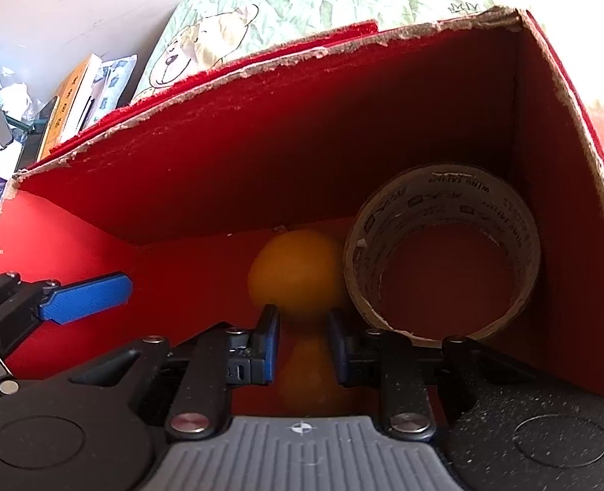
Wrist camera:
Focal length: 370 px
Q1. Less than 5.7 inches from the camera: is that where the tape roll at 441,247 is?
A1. no

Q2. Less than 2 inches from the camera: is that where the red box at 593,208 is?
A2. no

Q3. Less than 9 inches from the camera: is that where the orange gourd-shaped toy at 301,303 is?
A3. yes

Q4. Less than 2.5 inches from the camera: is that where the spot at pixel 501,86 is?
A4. no

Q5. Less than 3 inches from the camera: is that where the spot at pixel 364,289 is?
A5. no

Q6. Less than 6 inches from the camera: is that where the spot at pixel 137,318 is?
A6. no

